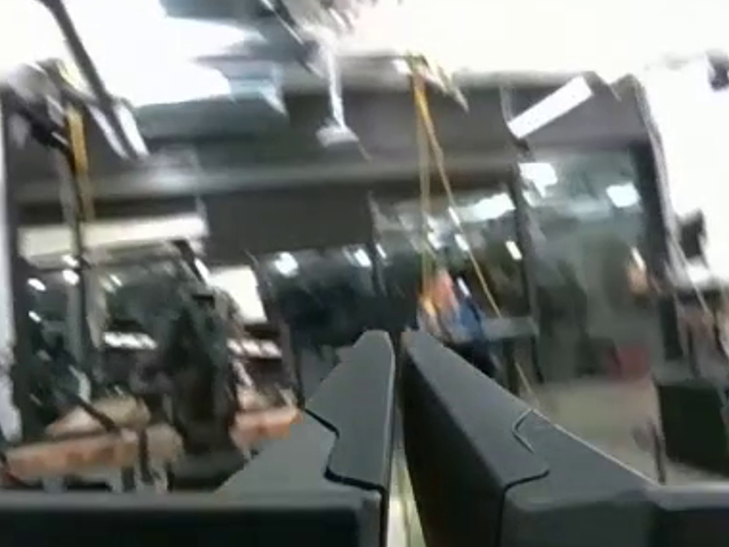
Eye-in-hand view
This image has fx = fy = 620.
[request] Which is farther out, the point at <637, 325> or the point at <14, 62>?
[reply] The point at <637, 325>
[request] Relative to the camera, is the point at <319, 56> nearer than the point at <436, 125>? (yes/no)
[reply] Yes
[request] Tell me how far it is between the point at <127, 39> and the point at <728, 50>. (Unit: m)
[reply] 4.29m
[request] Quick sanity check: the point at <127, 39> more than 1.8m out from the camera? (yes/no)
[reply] Yes
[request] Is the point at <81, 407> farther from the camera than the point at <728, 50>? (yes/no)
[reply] No
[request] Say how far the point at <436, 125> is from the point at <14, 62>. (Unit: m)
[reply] 3.10m
